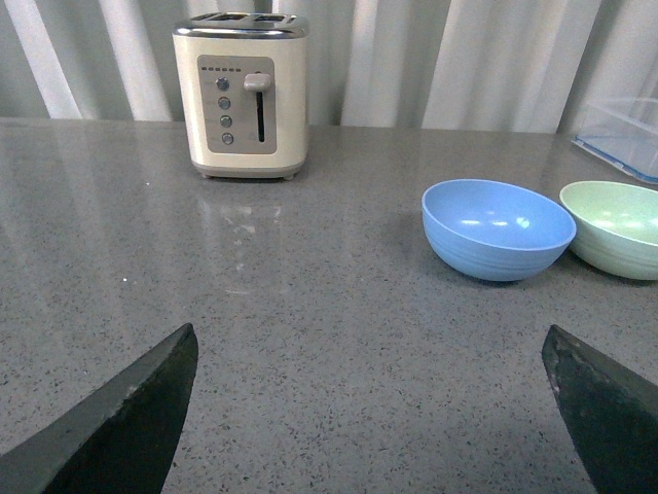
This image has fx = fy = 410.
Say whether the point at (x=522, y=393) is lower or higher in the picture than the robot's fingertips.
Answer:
lower
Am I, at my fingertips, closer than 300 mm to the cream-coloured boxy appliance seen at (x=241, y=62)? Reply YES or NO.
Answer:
NO
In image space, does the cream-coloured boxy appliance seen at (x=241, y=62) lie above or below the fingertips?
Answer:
above
